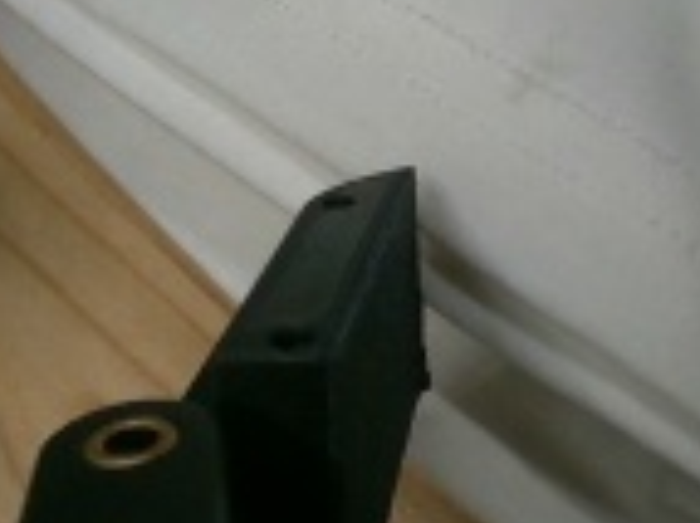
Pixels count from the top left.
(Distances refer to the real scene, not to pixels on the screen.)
* **range point <614, 227> to point <629, 315>:** 0.008 m.
* **measured depth of point <320, 212>:** 0.090 m.
* **distance point <330, 388> to point <100, 222>:** 0.081 m.
* **d_depth(point <222, 46>, point <614, 227>):** 0.027 m.
* **point <61, 447> camera range:** 0.068 m.
* **greater camera distance (point <629, 315>, point <100, 222>):** Point <100, 222>.
